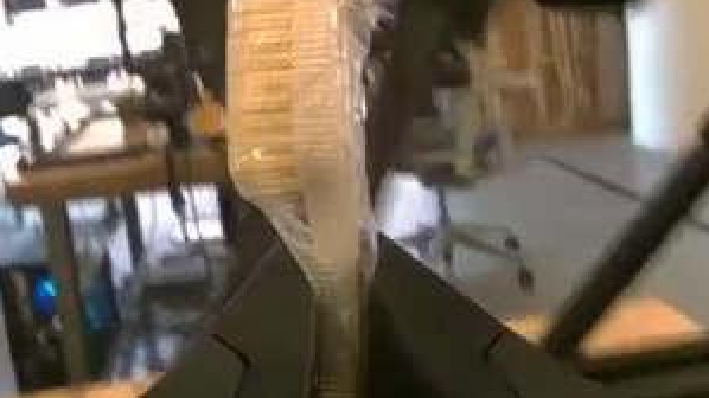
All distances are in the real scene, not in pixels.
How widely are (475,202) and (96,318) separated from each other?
2203 millimetres

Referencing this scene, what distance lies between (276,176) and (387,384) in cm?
2.7

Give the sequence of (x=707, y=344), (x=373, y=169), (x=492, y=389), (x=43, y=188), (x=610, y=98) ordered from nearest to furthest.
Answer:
(x=492, y=389) < (x=373, y=169) < (x=707, y=344) < (x=43, y=188) < (x=610, y=98)

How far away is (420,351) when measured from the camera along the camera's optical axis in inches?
2.91

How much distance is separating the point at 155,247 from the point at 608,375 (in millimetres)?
2385

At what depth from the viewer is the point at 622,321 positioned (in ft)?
2.318

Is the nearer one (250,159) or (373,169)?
(250,159)

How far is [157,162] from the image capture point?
67.77 inches

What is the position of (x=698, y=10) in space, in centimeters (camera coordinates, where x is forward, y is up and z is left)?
(382.1, 91.7, -164.1)

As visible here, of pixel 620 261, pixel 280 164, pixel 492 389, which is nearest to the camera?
pixel 492 389

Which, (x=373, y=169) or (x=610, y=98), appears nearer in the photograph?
(x=373, y=169)

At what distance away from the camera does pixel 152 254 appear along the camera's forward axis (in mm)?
2761

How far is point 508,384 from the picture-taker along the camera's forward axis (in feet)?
0.223

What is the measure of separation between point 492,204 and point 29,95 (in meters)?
2.292

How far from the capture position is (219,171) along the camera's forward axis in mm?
1695

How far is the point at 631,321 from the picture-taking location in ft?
2.314

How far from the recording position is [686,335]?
2.144ft

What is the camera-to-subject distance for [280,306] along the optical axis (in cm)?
8.2

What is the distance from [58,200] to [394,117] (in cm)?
167.3

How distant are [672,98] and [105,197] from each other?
311.4 centimetres

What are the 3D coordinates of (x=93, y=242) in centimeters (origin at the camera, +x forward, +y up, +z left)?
(236.9, -13.9, 82.6)

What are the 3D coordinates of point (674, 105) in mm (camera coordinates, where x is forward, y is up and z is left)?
(3949, 473, -1561)

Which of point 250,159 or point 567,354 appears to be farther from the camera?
point 567,354
